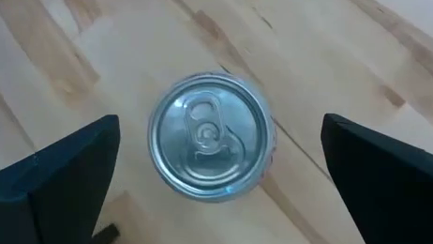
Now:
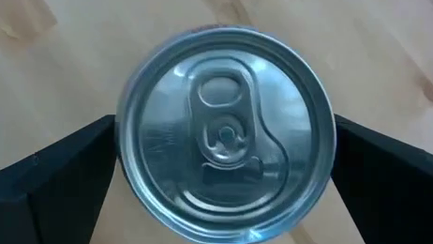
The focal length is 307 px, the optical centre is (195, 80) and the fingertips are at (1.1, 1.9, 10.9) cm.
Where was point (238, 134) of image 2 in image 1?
[214, 133]
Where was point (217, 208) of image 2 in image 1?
[207, 177]
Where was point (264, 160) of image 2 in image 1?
[230, 147]
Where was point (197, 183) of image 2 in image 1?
[193, 163]
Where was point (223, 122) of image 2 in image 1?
[205, 127]
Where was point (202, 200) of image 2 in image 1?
[197, 173]
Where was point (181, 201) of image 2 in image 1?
[185, 174]
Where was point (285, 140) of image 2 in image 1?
[241, 135]
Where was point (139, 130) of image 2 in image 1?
[159, 138]
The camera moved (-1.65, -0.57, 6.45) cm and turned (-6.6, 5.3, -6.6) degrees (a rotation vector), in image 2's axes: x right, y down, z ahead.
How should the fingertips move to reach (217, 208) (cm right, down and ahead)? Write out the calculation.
In image 1: (207, 177)
Lens distortion: small
Without the rotation = (207, 177) rotated by (6.6, -5.3, 6.6) degrees = (170, 139)
Disparity in y = 139 - 208 = -69 px
Pixels from centre = 139 - 80 = 59 px
Depth = (focal length * move down - pixels from centre * move ahead) / disparity = (307 * (-0.57) - 59 * 6.45) / (-69) = (-174.99 - 380.55) / (-69) = -555.54 / (-69) = 8.1 cm
Right of the camera = (x - centre x) * depth / focal length = (217 - 195) * 8.1 / 307 = 0.6 cm
Down from the camera = (y - centre y) * depth / focal length = (208 - 80) * 8.1 / 307 = 3.4 cm
Offset = (right, down, depth) - fingertips = (0.6, 3.4, 8.1) - (1.1, 1.9, 10.9) = (-0.5, 1.5, -2.8) cm
Would the fingertips close on that exact spot? maybe
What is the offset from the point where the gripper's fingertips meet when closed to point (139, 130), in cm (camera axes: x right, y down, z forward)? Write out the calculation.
In image 1: (159, 138)
Lens distortion: small
Without the rotation = (159, 138) rotated by (6.6, -5.3, 6.6) degrees = (126, 97)
Disparity in y = 97 - 130 = -33 px
Pixels from centre = 97 - 80 = 17 px
Depth = (focal length * move down - pixels from centre * move ahead) / disparity = (307 * (-0.57) - 17 * 6.45) / (-33) = (-174.99 - 109.65) / (-33) = -284.64 / (-33) = 8.6 cm
Right of the camera = (x - centre x) * depth / focal length = (139 - 195) * 8.6 / 307 = -1.6 cm
Down from the camera = (y - centre y) * depth / focal length = (130 - 80) * 8.6 / 307 = 1.4 cm
Offset = (right, down, depth) - fingertips = (-1.6, 1.4, 8.6) - (1.1, 1.9, 10.9) = (-2.7, -0.5, -2.3) cm
Would the fingertips close on that exact spot? maybe
